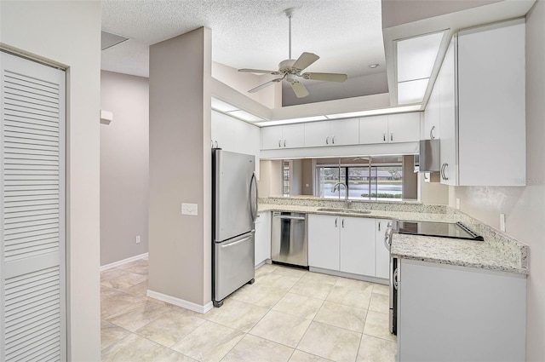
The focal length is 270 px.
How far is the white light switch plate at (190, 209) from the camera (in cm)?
282.8
